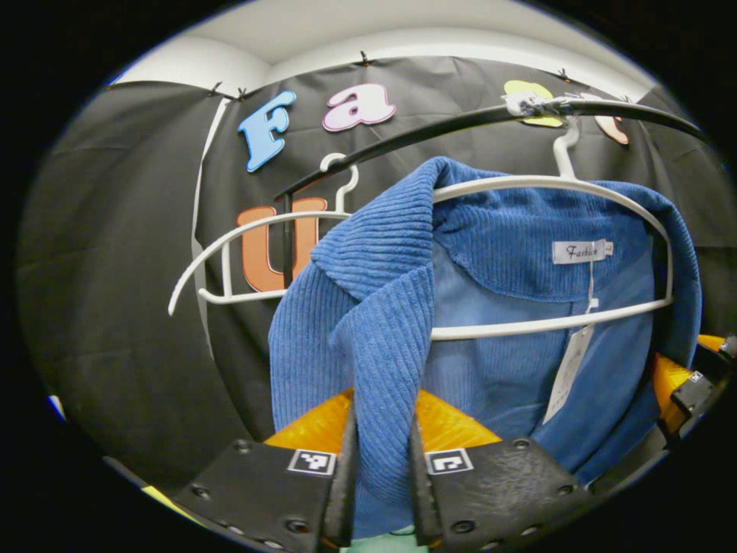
Prompt: camera-to-point at column 506, row 292 minus camera-to-point at column 371, row 263, in centimetres? Roughly is fine.
Response: approximately 2cm

Prompt: closer to camera: the point at column 480, row 166 or the point at column 406, row 272?
Response: the point at column 406, row 272

Prompt: From the point at column 371, row 263, how far is the point at column 480, row 166, in centimetres? Roughly is fine.
Response: approximately 54cm

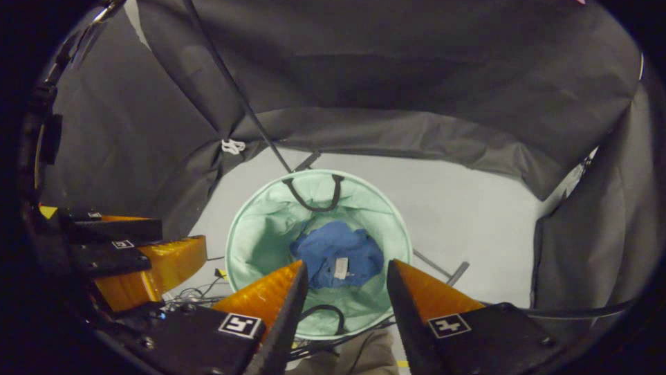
Prompt: camera-to-point at column 333, row 129 minus camera-to-point at column 401, row 30, in centimetres? Roughly is fine.
Response: approximately 47cm

Prompt: closer to camera: the point at column 247, row 218 or the point at column 246, row 117?
Response: the point at column 247, row 218

Prompt: From the point at column 262, row 205, how far is the point at column 333, row 129, in centimetres? Roughly is fine.
Response: approximately 56cm

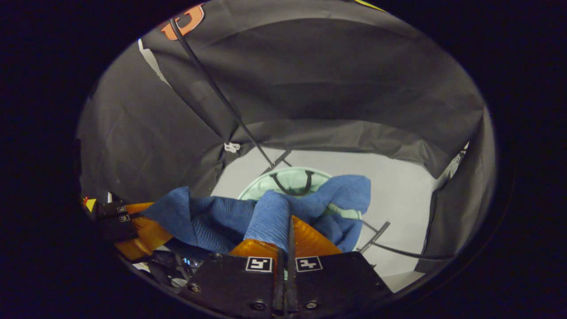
Prompt: camera-to-point at column 188, row 159 minus camera-to-point at column 319, row 88, in centimetres? Roughly is fine.
Response: approximately 31cm

Prompt: closer to camera: the point at column 207, row 100 or the point at column 267, row 243?
Response: the point at column 267, row 243

Prompt: From the point at column 319, row 88, how far is the point at column 265, row 178, in centimetres? Roughly is fine.
Response: approximately 46cm

